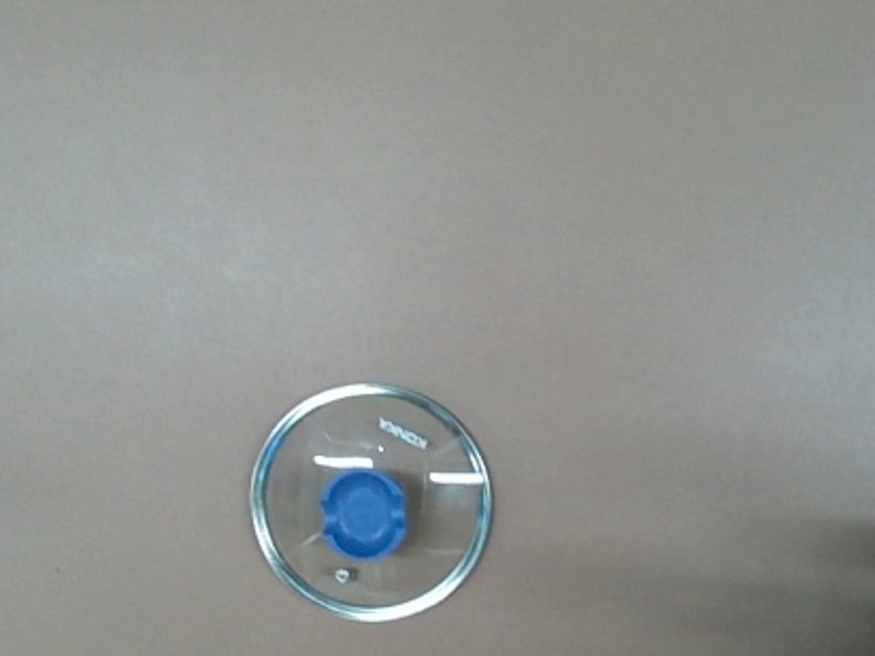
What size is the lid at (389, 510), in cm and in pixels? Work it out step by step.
Real size ≈ 17.5 cm
Edge pixels: (262, 446), (479, 555)
Size in pixels = √((479 − 262)² + (555 − 446)²) = 243 px
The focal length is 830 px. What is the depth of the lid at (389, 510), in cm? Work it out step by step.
Depth = focal length × real size ÷ size in pixels = 830 × 17.5 ÷ 243 = 59.8 cm
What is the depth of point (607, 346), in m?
0.58
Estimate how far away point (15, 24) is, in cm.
57.6
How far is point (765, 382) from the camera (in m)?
0.58
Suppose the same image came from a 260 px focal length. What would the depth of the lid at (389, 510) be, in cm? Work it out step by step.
Depth = focal length × real size ÷ size in pixels = 260 × 17.5 ÷ 243 = 18.7 cm
